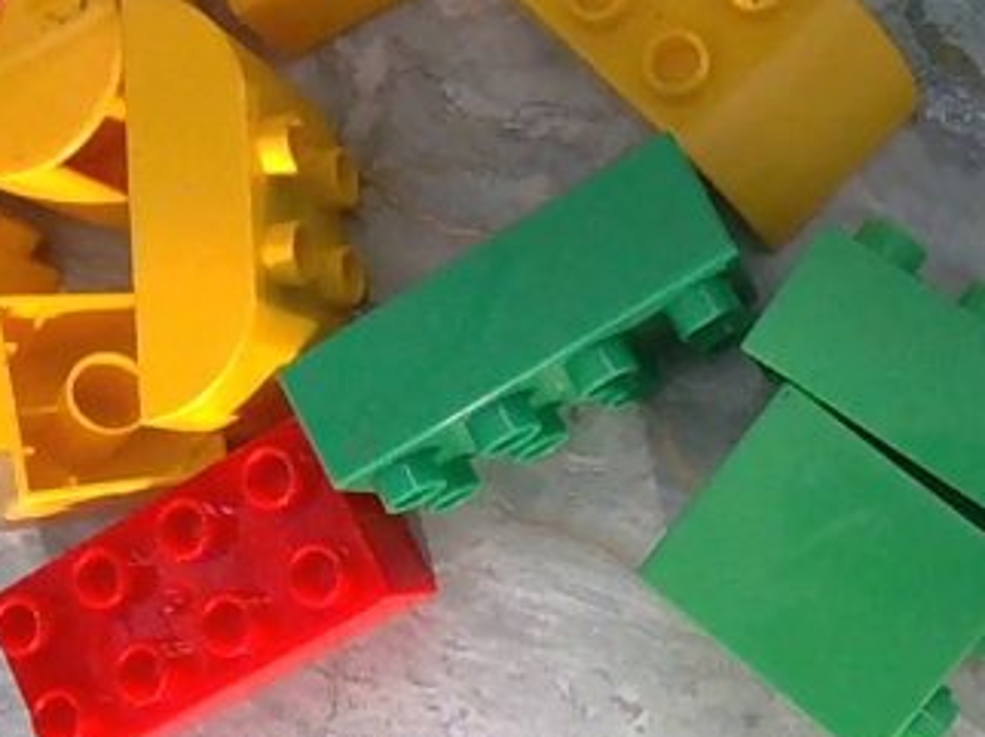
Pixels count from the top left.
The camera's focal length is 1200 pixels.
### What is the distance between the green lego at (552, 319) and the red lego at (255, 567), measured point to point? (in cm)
Straight line: 6.2 cm.

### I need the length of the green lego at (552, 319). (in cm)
I'd put the green lego at (552, 319) at 6.3 cm.

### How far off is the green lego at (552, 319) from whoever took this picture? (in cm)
Roughly 15.8 cm.

